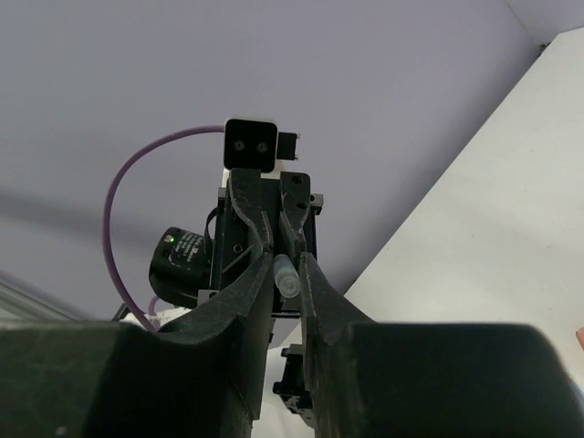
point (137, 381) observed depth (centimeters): 3.7
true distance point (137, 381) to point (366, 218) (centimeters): 73.4
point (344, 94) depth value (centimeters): 68.9
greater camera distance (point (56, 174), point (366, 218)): point (366, 218)
